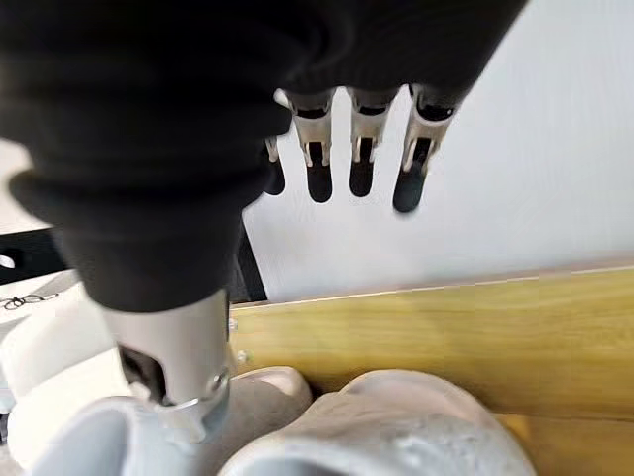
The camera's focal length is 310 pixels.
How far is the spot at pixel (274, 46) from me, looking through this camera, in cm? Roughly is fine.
Approximately 5 cm.
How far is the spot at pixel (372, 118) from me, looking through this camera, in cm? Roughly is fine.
Approximately 13 cm.
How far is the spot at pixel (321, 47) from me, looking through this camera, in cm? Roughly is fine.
Approximately 5 cm.
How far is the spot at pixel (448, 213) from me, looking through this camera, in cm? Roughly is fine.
Approximately 16 cm.
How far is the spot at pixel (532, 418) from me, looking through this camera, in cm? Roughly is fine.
Approximately 12 cm.
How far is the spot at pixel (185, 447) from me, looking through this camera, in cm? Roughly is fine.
Approximately 10 cm.
